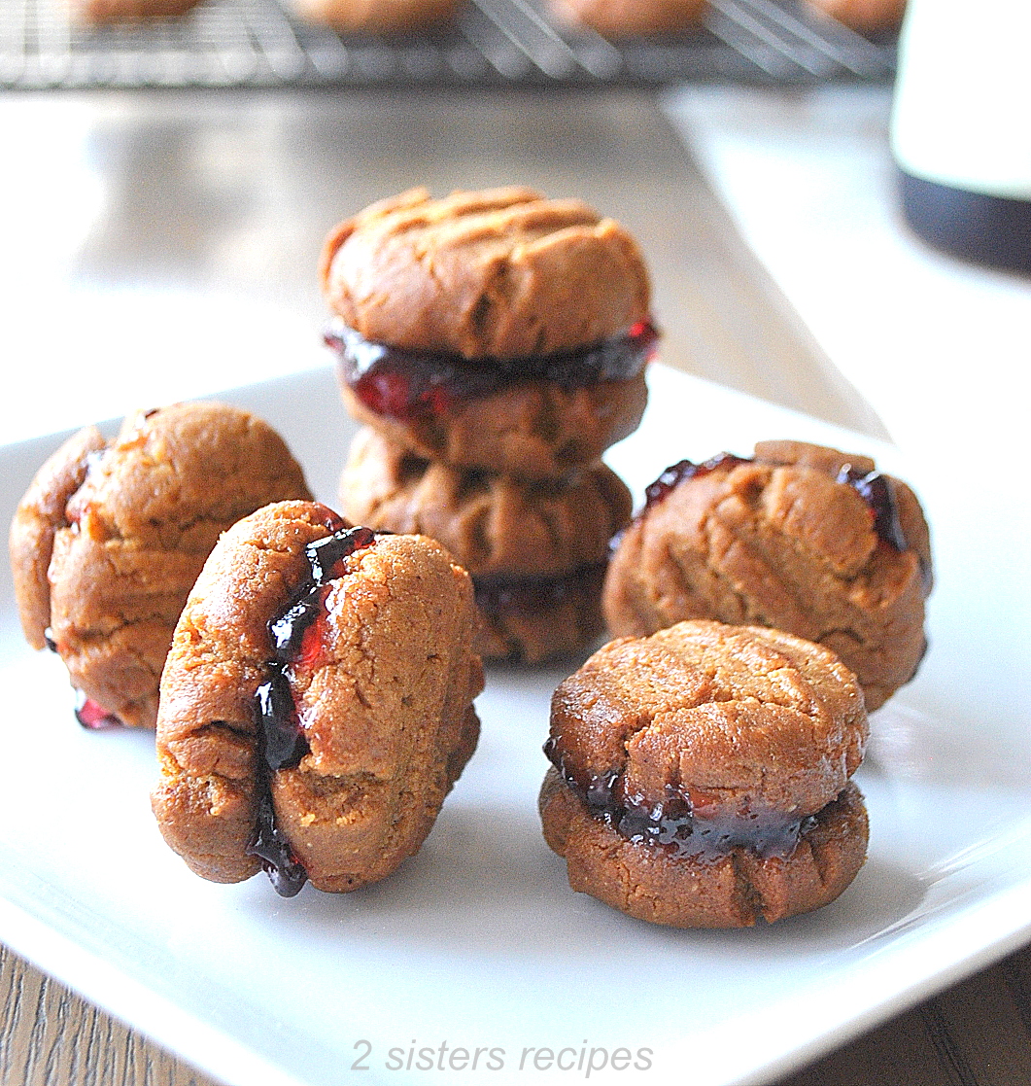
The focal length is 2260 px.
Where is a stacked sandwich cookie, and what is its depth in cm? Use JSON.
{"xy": [494, 393], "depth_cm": 33.5}
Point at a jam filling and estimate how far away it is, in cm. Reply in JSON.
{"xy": [280, 696], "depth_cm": 26.9}
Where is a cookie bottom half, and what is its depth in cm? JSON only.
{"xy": [699, 876], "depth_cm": 27.4}
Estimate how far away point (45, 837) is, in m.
0.296
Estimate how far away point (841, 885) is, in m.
0.280
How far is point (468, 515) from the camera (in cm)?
35.1
